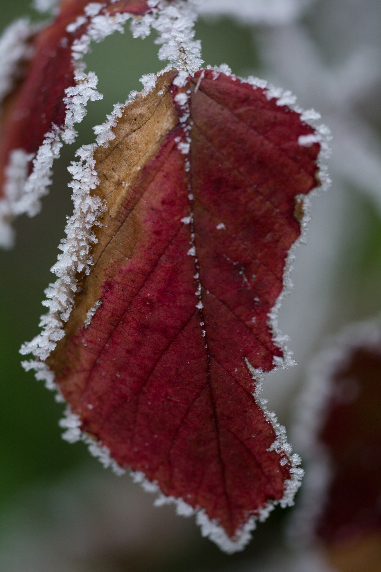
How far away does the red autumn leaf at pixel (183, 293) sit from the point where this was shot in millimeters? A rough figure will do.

73

